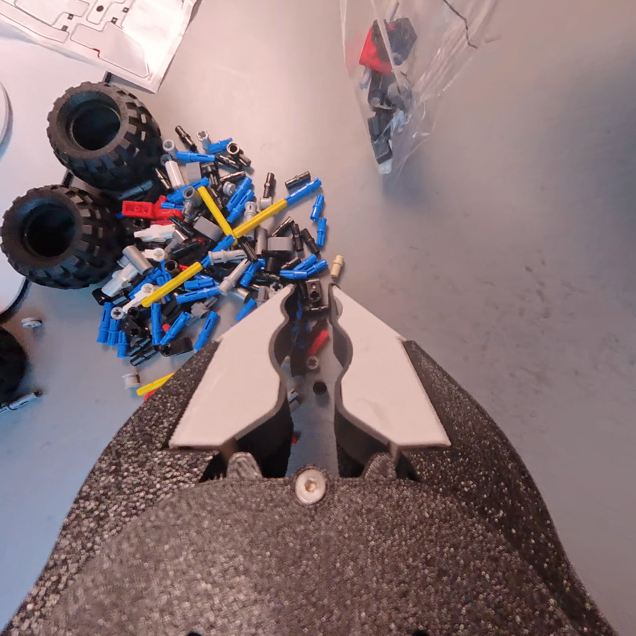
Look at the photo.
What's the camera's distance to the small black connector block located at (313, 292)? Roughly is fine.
6in

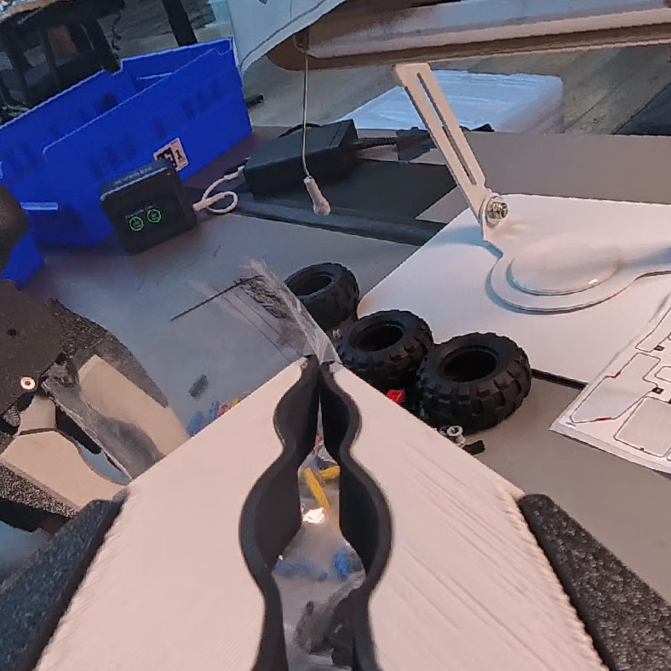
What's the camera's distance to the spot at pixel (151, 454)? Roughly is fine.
12in

